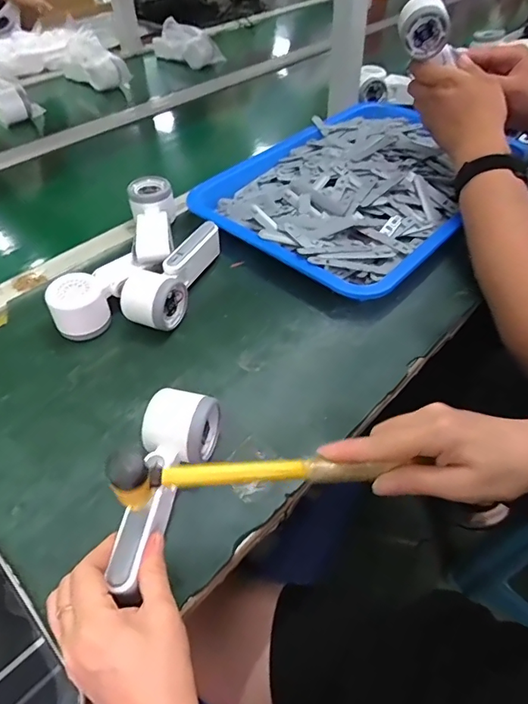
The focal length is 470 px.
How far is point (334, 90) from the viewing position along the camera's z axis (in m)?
0.900

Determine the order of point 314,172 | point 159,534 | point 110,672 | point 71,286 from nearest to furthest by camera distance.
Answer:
point 110,672, point 159,534, point 71,286, point 314,172

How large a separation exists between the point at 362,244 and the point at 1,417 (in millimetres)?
444

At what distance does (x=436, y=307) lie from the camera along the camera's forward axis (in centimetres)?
55.2

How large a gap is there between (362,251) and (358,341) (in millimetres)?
123

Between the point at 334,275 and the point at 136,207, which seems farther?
the point at 136,207

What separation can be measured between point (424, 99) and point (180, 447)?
0.569 metres

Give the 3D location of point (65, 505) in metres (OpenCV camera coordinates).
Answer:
(-0.170, 0.131, 0.408)

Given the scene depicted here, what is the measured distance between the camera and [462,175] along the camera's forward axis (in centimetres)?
57.5

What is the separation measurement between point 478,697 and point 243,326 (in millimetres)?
398

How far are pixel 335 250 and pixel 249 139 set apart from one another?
156.9 centimetres

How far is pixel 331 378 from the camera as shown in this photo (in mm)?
478

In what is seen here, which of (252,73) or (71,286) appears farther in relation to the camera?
(252,73)

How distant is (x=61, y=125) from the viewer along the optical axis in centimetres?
121.3

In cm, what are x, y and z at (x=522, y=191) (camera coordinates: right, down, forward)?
(30.5, -18.9, 55.1)

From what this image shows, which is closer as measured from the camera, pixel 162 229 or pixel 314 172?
pixel 162 229

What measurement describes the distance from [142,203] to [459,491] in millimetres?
527

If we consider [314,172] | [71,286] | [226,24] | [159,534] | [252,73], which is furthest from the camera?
[226,24]

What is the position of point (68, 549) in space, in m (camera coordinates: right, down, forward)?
(-0.158, 0.159, 0.385)

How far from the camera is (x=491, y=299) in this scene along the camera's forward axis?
1.813 ft

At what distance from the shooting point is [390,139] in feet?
2.412

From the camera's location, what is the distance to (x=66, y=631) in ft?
0.976

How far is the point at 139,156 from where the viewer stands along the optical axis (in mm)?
1414
